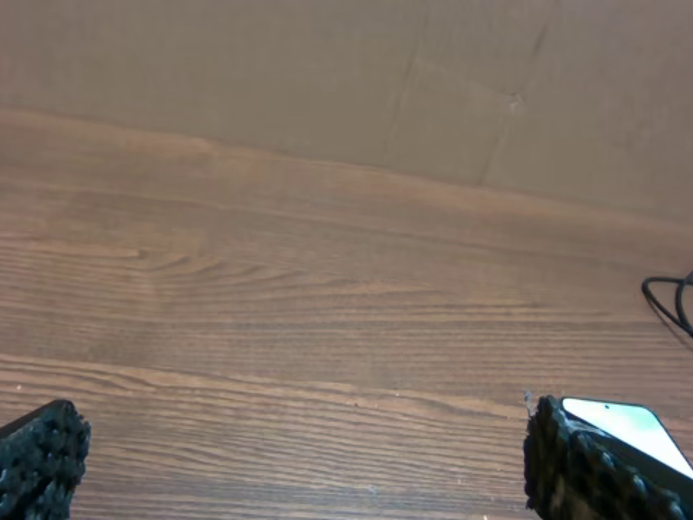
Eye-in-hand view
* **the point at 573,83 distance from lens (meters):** 0.607
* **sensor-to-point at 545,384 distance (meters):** 0.368
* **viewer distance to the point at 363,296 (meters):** 0.402
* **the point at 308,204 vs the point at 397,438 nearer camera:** point at 397,438
